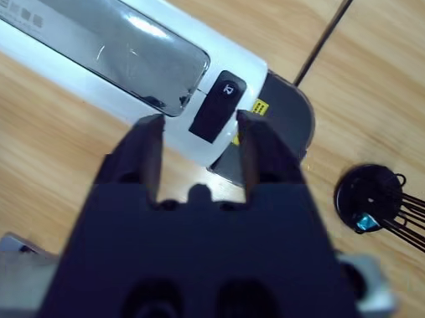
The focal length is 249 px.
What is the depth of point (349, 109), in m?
0.391
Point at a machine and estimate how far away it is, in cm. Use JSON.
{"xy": [92, 25], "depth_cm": 16.1}
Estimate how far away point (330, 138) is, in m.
0.393
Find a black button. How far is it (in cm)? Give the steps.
Pixel: (217, 105)
Edges: (200, 136), (236, 77)
Size in pixels = √((236 − 200)² + (136 − 77)²) = 69 px
Actual size ≈ 4.7 cm
Depth = focal length × actual size / size in pixels = 249 × 4.7 / 69 = 17.0 cm
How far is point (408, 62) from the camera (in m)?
0.387
